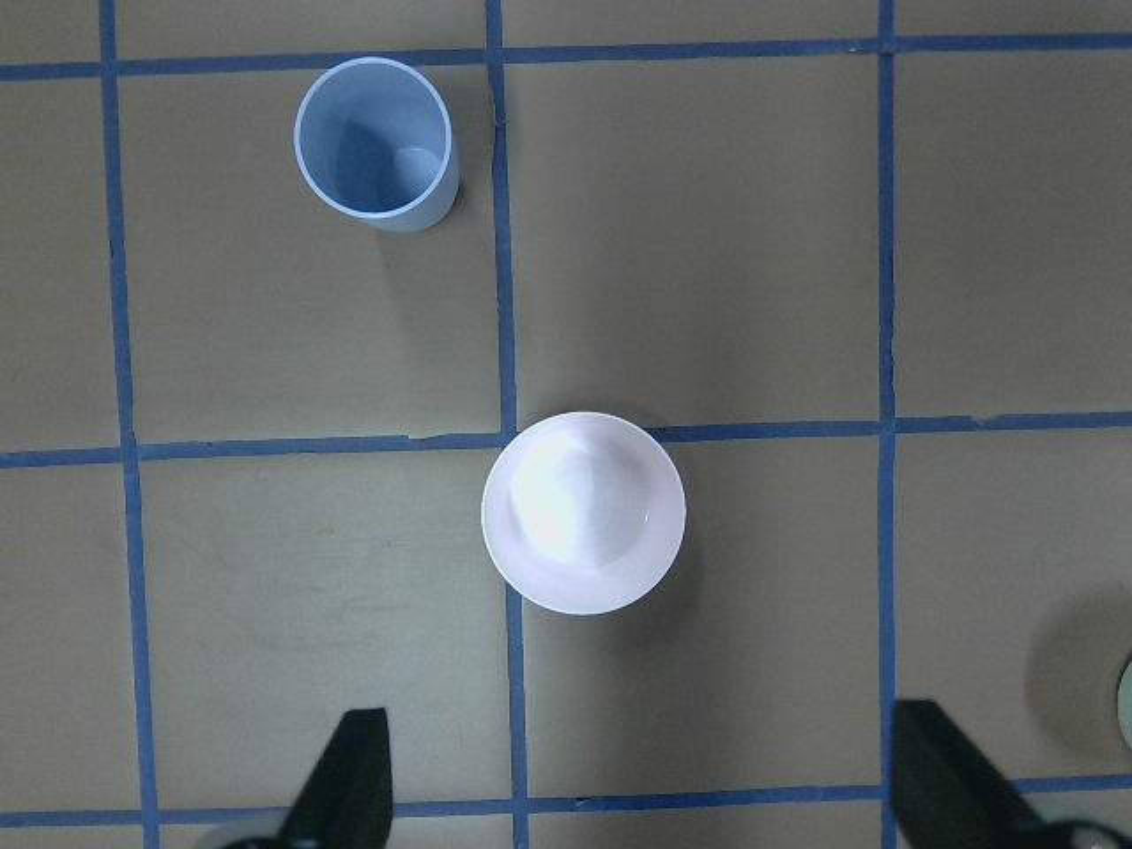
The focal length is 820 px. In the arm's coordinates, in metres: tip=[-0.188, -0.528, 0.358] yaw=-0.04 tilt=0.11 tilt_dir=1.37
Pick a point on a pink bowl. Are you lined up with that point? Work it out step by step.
Pink bowl: pixel (584, 513)
Where the gripper would land: (586, 516)
Offset right in the picture ≈ -0.001 m
Offset up in the picture ≈ 0.002 m
Picture right, in the arm's axes = (cos(yaw), sin(yaw)) = (cos(-0.04), sin(-0.04)) = (0.999, -0.040)
Picture up, in the arm's axes = (-sin(yaw), cos(yaw)) = (0.040, 0.999)
Move = offset right * picture right + offset up * picture up = -0.001 * (0.999, -0.040) + 0.002 * (0.040, 0.999) = (-0.001, 0.002) m
Goal = tip + move = (-0.188, -0.528) + (-0.001, 0.002) = (-0.189, -0.526) m
Length of the move = sqrt((-0.001)^2 + 0.002^2) = 0.002 m
Lined up (within 0.02 m)? 0.002 < 0.02, so yes
